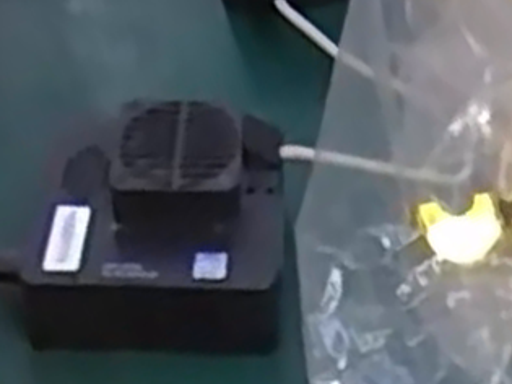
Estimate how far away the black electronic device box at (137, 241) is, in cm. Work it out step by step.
Opposite edges: (21, 264), (282, 264)
Actual size ~ 8.4 cm
Size in the image = 282 - 21 = 261 px
Focal length ~ 1220 px
Distance = focal length * actual size / size in the image = 1220 * 8.4 / 261 = 39.3 cm
